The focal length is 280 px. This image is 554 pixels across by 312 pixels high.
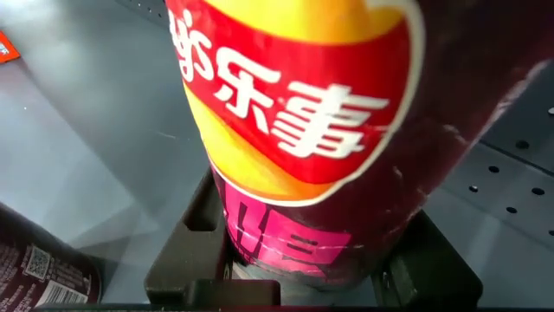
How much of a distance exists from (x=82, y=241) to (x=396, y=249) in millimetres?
209

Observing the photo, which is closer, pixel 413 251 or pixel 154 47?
pixel 413 251

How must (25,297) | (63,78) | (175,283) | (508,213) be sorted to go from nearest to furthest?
(175,283)
(25,297)
(508,213)
(63,78)

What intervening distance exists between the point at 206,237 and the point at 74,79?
1.082 ft

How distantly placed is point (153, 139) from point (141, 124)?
0.99 inches

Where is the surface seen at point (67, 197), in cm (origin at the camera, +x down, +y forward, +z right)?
(3.4, 22.1, -16.1)

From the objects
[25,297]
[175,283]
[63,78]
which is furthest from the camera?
[63,78]

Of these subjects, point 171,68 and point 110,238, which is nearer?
point 110,238

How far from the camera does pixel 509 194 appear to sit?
158mm

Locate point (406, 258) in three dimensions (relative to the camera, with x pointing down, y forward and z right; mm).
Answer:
(28, 75, 36)

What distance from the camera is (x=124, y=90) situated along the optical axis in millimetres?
299

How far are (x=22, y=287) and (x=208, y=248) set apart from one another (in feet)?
0.34

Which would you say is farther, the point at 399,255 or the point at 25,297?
the point at 25,297

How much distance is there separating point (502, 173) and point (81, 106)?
35.3 centimetres

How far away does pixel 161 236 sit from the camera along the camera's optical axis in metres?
0.20

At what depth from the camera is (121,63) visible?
0.33 m

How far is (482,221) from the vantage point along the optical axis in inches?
6.62

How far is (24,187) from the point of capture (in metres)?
0.23

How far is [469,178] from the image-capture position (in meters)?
0.17

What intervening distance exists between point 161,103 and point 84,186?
0.10m

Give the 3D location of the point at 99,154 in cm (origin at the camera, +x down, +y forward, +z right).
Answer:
(0.1, 24.6, -15.0)

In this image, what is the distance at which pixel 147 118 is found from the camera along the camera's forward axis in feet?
0.89

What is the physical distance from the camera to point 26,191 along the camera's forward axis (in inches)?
8.91
